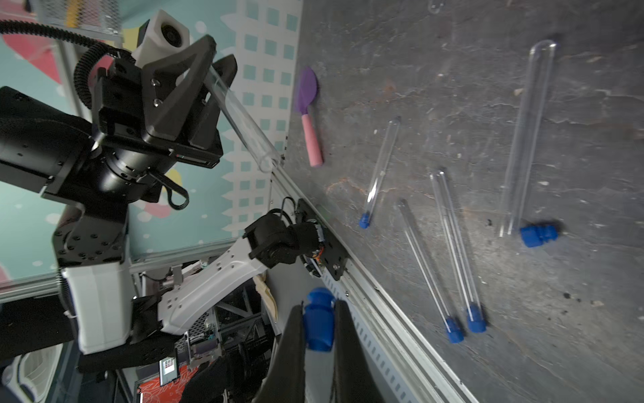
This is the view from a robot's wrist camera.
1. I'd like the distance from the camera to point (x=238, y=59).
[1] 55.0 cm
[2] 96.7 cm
[1]
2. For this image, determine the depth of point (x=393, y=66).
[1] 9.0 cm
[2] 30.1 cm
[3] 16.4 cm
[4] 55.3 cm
[2]
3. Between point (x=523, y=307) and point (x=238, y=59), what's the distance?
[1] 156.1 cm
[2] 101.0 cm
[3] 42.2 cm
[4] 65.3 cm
[4]
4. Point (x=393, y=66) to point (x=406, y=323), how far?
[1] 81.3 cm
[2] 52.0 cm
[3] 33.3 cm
[3]
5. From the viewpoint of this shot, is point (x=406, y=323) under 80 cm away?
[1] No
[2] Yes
[2]
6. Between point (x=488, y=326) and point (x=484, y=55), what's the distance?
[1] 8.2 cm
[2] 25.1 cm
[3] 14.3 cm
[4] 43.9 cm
[2]
